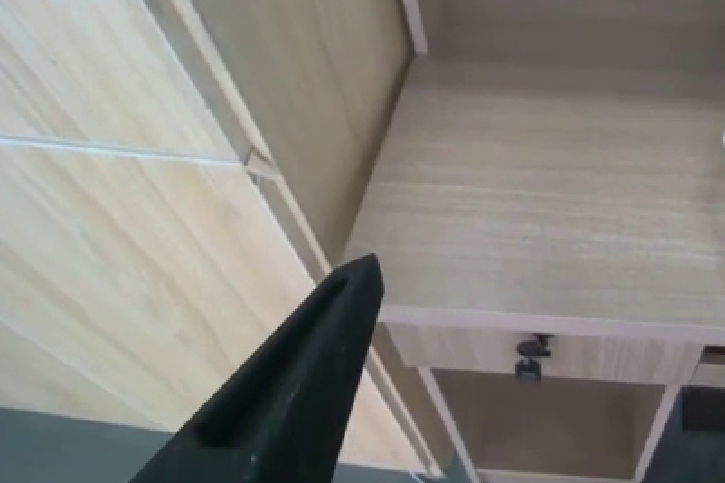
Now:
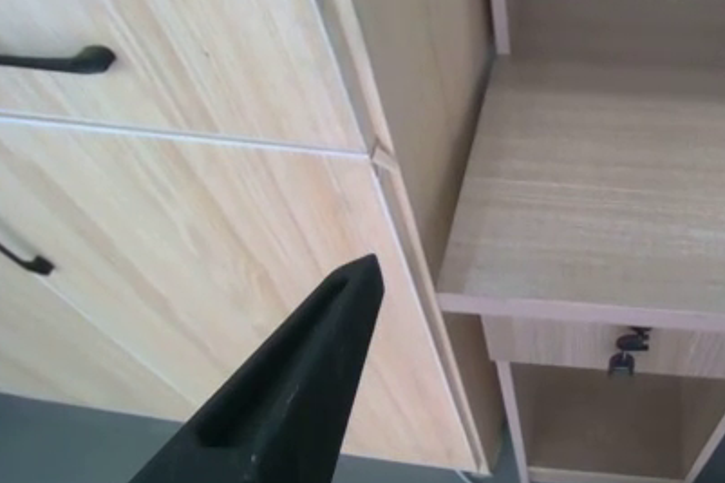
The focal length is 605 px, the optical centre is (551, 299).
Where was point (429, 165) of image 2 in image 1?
[326, 170]
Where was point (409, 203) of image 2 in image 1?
[300, 210]
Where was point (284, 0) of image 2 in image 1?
[116, 6]
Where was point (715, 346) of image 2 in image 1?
[622, 351]
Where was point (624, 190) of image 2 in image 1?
[530, 193]
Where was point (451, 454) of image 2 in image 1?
[397, 456]
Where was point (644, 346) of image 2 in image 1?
[546, 352]
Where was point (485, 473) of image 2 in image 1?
[438, 474]
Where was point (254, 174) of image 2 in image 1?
[134, 182]
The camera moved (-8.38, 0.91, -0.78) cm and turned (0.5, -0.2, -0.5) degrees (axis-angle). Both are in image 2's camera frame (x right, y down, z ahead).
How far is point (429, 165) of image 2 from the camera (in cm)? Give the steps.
In image 1: (326, 170)
Lens distortion: small
Corrected for the turn = (326, 170) rotated by (-0.5, 0.2, 0.5) degrees = (330, 174)
Disparity in x = 330 - 429 = -99 px
Pixels from centre = 330 - 551 = -221 px
Depth = (focal length · move right - pixels from centre · move ahead) / disparity = (605 · (-8.38) - (-221) · (-0.78)) / (-99) = (-5069.9 - 172.38) / (-99) = -5242.28 / (-99) = 53.0 cm
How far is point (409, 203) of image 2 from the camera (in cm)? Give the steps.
In image 1: (300, 210)
Lens distortion: small
Corrected for the turn = (300, 210) rotated by (-0.5, 0.2, 0.5) degrees = (304, 213)
Disparity in x = 304 - 409 = -105 px
Pixels from centre = 304 - 551 = -247 px
Depth = (focal length · move right - pixels from centre · move ahead) / disparity = (605 · (-8.38) - (-247) · (-0.78)) / (-105) = (-5069.9 - 192.66) / (-105) = -5262.56 / (-105) = 50.1 cm
